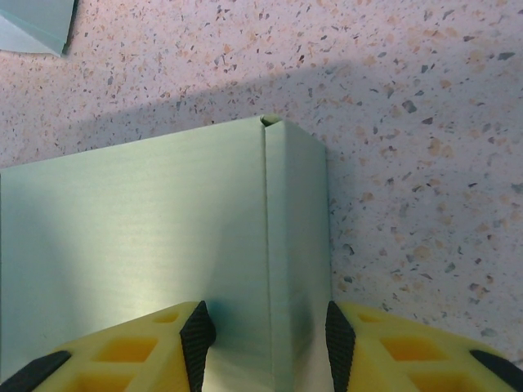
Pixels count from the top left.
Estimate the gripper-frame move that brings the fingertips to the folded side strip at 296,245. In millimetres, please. right: 8 / up: 22 / forward: 6
